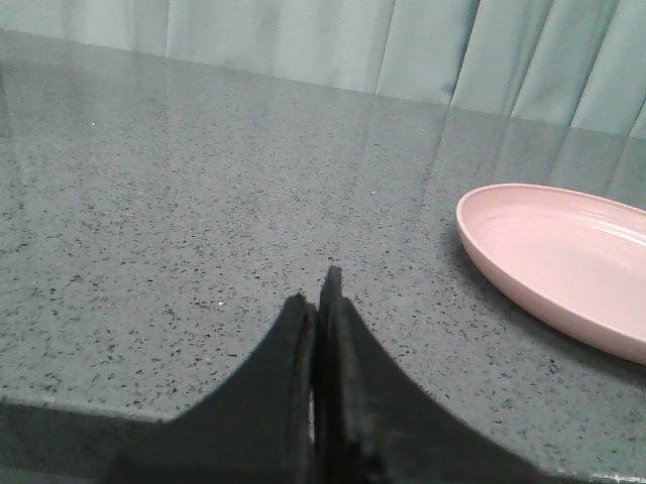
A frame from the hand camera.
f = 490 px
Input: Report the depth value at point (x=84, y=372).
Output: Its depth is about 19.1 cm.
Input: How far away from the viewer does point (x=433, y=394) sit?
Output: Around 20.9 cm.
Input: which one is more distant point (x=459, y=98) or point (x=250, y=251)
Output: The more distant is point (x=459, y=98).
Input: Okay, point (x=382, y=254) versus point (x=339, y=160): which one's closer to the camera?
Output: Point (x=382, y=254), by the look of it.
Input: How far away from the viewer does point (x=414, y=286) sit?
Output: It's about 28.2 cm away.
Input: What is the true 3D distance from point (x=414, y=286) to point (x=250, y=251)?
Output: About 9.6 cm.
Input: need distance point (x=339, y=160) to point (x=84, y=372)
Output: About 30.8 cm apart.
